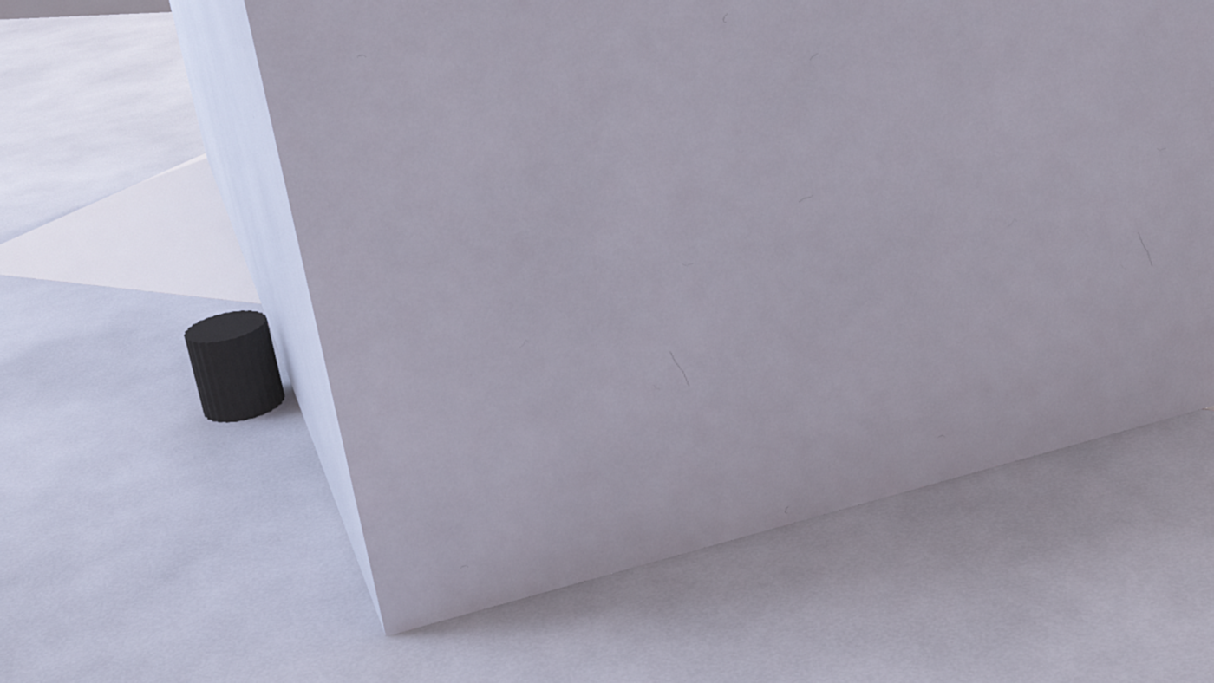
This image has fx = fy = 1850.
camera proximity the spot at pixel x=682, y=380 vs the cap at x=234, y=366 = The spot at pixel x=682, y=380.
camera proximity the spot at pixel x=1139, y=357 vs the spot at pixel x=499, y=116 = The spot at pixel x=499, y=116.
camera proximity the spot at pixel x=1128, y=118 vs the spot at pixel x=286, y=382 = The spot at pixel x=1128, y=118.
the spot at pixel x=387, y=582 depth from viewpoint = 35 cm.
the spot at pixel x=890, y=480 depth (from camera) = 38 cm.
